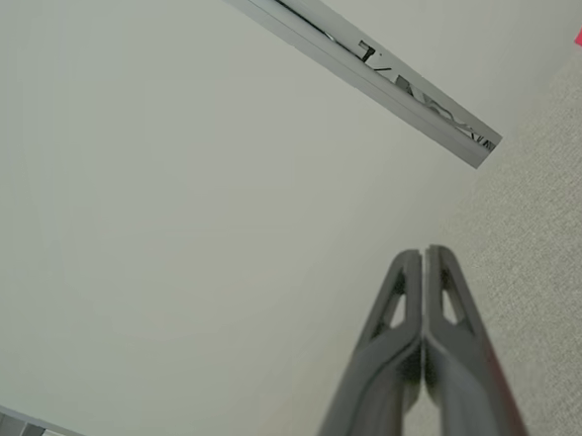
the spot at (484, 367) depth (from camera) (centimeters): 6.6
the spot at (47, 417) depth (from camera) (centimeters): 117.7
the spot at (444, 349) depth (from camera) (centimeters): 7.0
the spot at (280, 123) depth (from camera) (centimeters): 78.4
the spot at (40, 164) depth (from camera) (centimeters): 89.6
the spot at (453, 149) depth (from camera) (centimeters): 74.9
